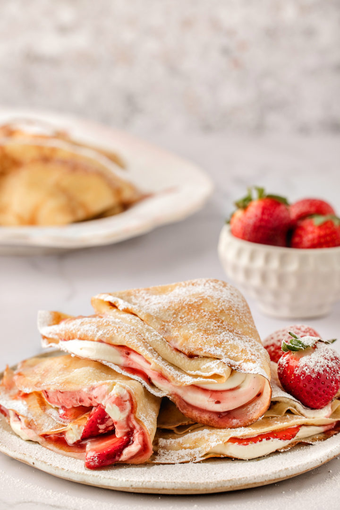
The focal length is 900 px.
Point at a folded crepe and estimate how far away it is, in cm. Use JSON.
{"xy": [177, 346], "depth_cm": 44.4}
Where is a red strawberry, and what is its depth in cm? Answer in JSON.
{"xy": [261, 219], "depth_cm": 62.9}
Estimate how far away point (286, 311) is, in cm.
65.5
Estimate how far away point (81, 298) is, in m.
0.69
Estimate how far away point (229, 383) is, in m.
0.44
